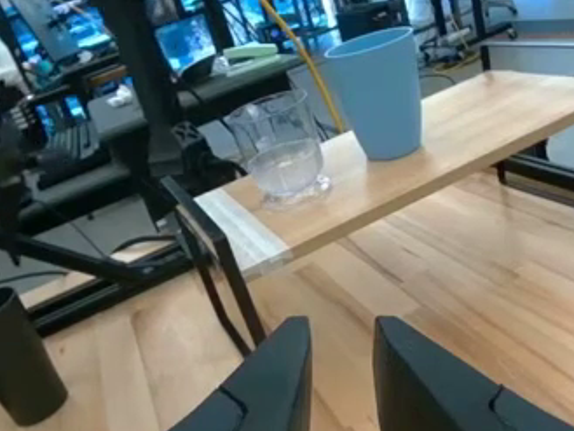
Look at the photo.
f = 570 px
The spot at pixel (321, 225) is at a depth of 45 centimetres.
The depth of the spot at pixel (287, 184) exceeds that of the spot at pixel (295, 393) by 42 centimetres.
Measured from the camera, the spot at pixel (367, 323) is 56 centimetres away.
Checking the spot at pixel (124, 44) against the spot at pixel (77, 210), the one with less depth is the spot at pixel (124, 44).
